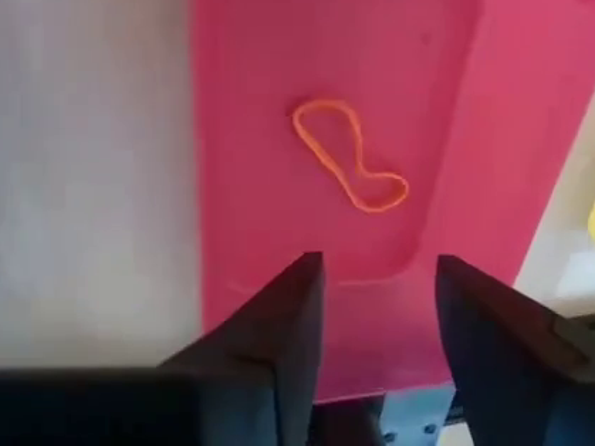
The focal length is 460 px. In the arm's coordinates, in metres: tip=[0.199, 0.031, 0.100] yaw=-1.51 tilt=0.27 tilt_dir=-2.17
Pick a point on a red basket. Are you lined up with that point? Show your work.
Red basket: at (310, 63)
Spot straight below the gripper: (310, 115)
Gap right in the picture ≈ 0.000 m
Gap up in the picture ≈ 0.022 m
Picture right, in the arm's axes = (cos(yaw), sin(yaw)) = (cos(-1.51), sin(-1.51)) = (0.061, -0.998)
Picture up, in the arm's axes = (-sin(yaw), cos(yaw)) = (0.998, 0.061)
Move = gap right × picture right + gap up × picture up = 0.000 × (0.061, -0.998) + 0.022 × (0.998, 0.061) = (0.022, 0.001) m
Target = tip + move = (0.199, 0.031) + (0.022, 0.001) = (0.221, 0.032) m
Distance to move = √(0.022² + 0.001²) = 0.022 m
Lined up (within 0.02 m)? 0.022 ≥ 0.02, so no
